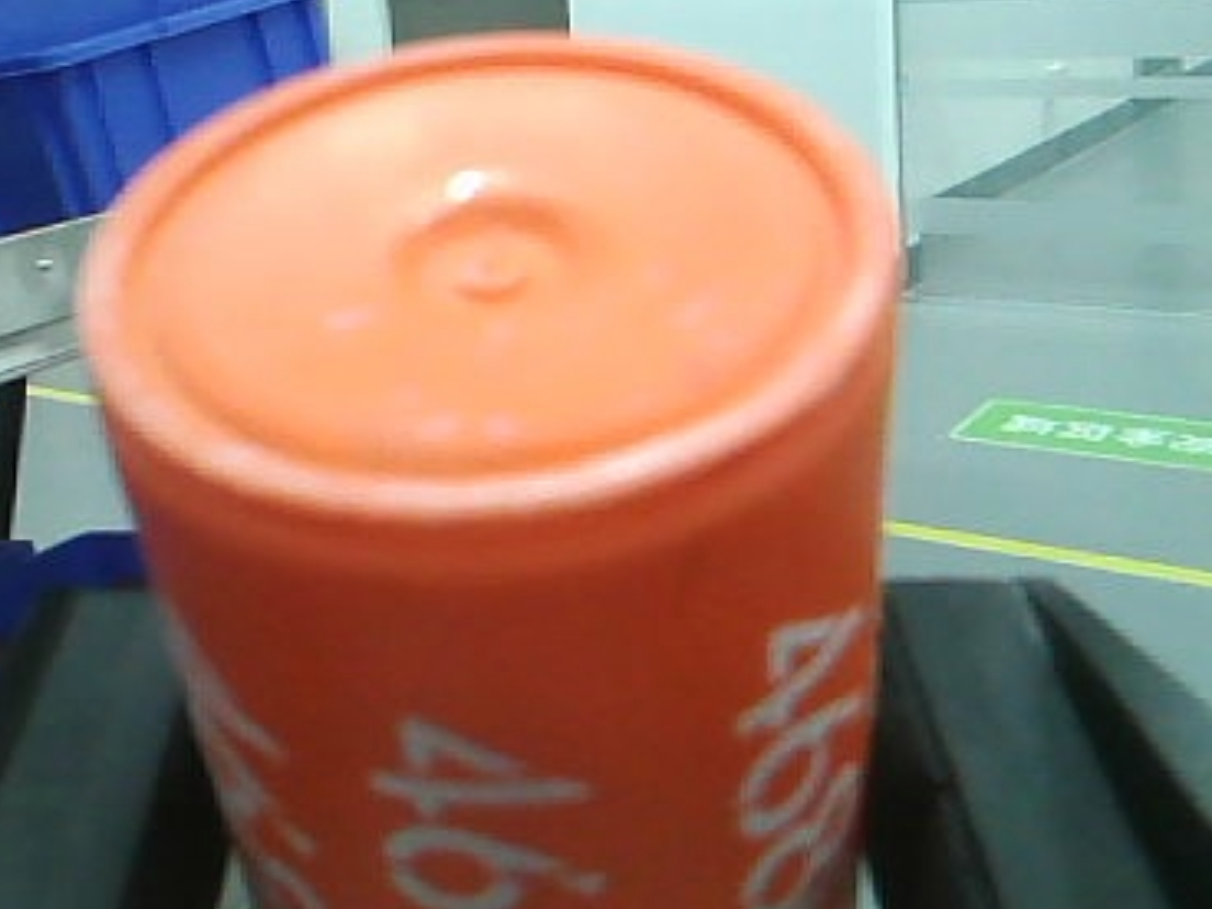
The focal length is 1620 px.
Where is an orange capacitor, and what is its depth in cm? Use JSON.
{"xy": [512, 568], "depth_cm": 7.4}
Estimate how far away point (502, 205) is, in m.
0.090
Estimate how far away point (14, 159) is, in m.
1.244
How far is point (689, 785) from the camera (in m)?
0.082
